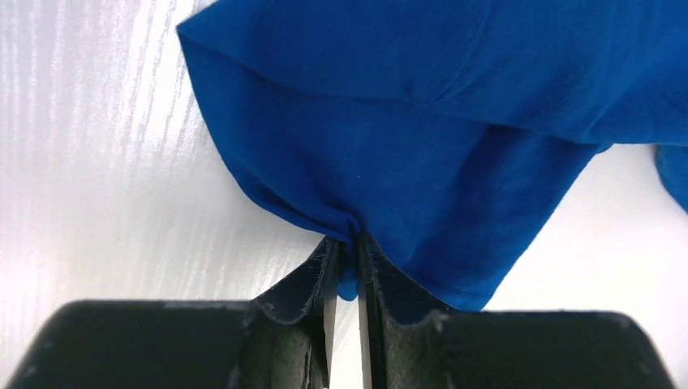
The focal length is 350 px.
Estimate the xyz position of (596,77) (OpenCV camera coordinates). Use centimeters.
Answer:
(9.2, -4.5, 12.9)

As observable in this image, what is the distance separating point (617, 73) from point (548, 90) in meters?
0.029

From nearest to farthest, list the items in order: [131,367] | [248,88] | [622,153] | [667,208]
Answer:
[131,367]
[248,88]
[622,153]
[667,208]

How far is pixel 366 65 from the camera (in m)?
0.115

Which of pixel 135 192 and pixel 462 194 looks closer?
pixel 135 192

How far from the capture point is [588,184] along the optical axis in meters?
0.171

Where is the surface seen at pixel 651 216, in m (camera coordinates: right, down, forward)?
(0.169, 0.011, 0.194)

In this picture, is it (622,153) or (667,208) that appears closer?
(622,153)

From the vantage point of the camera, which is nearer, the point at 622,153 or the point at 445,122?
the point at 445,122

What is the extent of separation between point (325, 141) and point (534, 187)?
0.090 metres

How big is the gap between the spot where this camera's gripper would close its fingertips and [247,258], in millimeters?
43

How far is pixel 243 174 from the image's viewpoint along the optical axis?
126 mm

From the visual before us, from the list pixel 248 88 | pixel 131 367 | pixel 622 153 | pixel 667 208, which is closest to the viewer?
pixel 131 367

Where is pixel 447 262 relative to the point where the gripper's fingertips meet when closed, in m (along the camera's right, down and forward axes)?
(0.044, 0.011, 0.006)

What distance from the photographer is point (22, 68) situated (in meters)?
0.099

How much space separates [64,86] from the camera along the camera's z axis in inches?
4.05

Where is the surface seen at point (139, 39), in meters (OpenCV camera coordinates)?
(-0.061, -0.046, 0.101)

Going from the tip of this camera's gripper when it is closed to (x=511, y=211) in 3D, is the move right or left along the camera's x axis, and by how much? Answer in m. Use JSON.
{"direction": "right", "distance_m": 0.070}

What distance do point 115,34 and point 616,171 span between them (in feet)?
0.697

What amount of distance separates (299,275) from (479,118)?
90mm

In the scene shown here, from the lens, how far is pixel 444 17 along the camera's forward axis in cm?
11.3

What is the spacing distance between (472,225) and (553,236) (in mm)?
66

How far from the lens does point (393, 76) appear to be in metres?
0.118

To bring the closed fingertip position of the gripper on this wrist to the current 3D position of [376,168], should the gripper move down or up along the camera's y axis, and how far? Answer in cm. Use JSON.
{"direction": "up", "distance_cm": 2.8}

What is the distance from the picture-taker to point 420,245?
15.5cm

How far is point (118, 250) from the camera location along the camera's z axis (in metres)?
0.135

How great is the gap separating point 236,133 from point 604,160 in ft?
0.542
